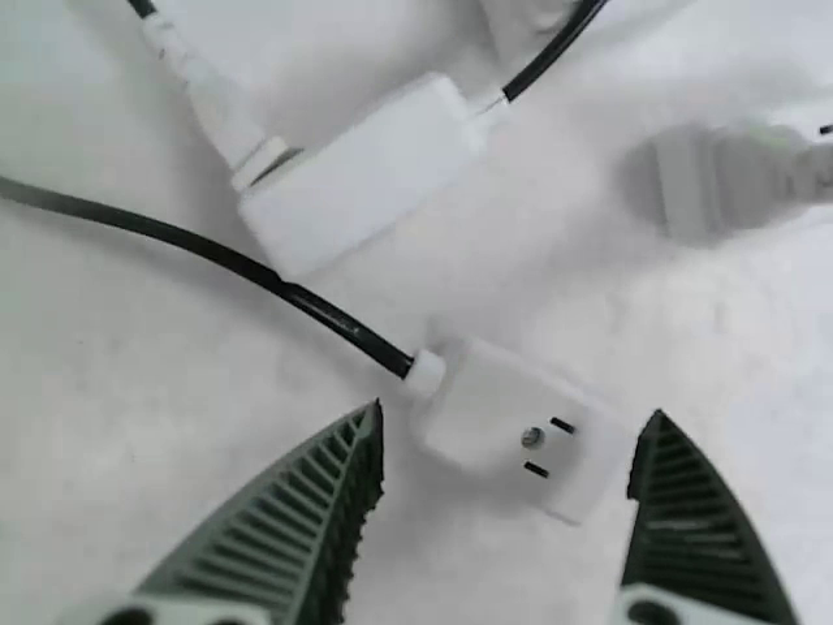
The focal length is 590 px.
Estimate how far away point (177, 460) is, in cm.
15.1
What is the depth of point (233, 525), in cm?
8.9
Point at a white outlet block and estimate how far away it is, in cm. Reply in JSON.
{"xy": [492, 397], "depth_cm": 13.8}
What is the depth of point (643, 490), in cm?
10.4
